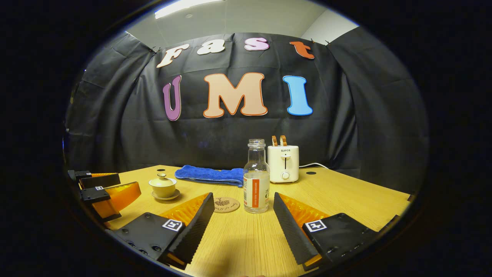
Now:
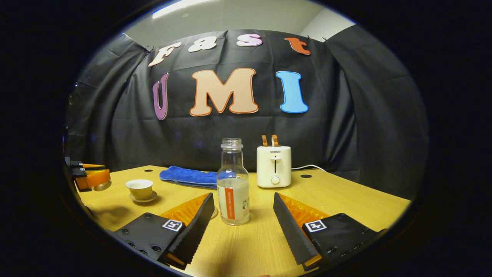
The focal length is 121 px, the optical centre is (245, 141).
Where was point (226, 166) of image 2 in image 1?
[252, 161]
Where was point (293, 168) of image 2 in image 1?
[299, 166]
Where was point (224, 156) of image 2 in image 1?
[250, 153]
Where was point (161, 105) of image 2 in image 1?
[174, 107]
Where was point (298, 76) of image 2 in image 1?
[303, 80]
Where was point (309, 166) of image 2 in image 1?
[313, 164]
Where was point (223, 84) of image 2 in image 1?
[234, 88]
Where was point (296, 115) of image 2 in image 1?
[302, 118]
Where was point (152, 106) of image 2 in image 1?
[163, 107]
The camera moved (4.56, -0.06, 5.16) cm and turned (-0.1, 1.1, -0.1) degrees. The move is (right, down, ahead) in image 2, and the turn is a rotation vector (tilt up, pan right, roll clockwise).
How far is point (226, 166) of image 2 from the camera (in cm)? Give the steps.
Match in image 1: (252, 161)
Lens distortion: small
Corrected for the turn = (252, 161) rotated by (0.1, -1.1, 0.1) degrees = (250, 161)
Shift in x = 250 - 226 = 24 px
Pixels from centre = 250 - 245 = 5 px
Depth = (focal length * move right - pixels from centre * move ahead) / shift = (121 * 4.56 - 5 * 5.16) / 24 = (551.76 - 25.8) / 24 = 525.96 / 24 = 21.9 cm
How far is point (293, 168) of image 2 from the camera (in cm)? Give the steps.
Match in image 1: (299, 166)
Lens distortion: too large to triangulate
Estimated depth ≈ 64.6 cm
